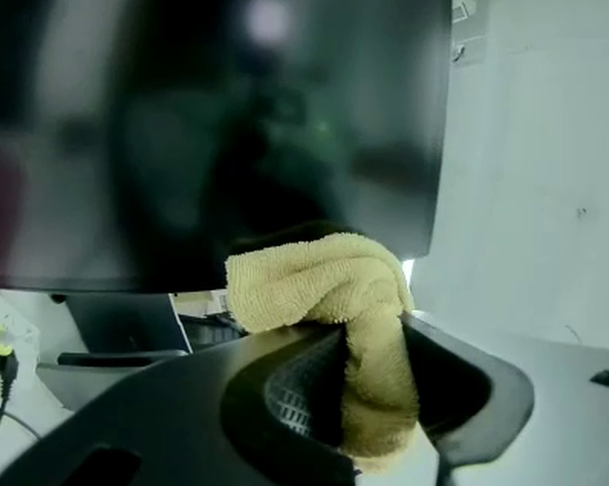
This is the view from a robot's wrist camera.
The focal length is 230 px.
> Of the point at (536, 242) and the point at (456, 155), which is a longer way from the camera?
point at (456, 155)
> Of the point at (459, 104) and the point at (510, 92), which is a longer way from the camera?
point at (459, 104)
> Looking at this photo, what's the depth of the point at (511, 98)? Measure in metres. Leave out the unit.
1.46
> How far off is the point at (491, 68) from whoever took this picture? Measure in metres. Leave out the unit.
1.43
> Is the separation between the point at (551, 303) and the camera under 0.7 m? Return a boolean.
false
